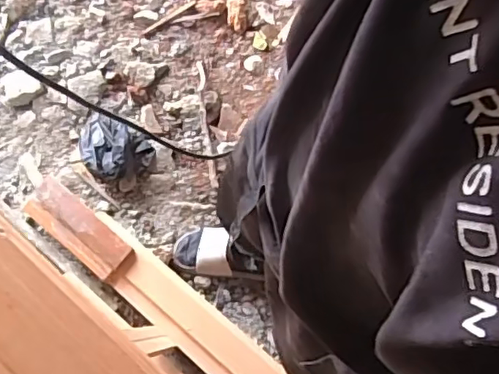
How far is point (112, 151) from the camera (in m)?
1.390
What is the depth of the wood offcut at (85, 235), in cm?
128.6
